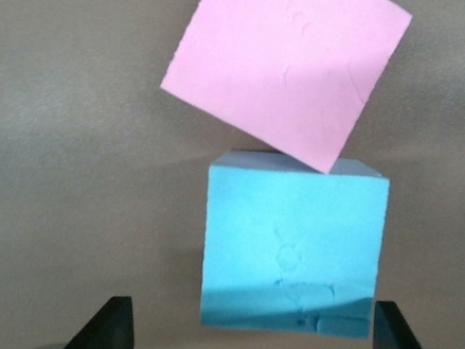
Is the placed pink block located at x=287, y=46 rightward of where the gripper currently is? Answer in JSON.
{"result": true}

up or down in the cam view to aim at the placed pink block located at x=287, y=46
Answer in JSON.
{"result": "up"}

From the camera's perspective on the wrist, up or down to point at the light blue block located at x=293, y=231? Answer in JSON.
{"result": "up"}

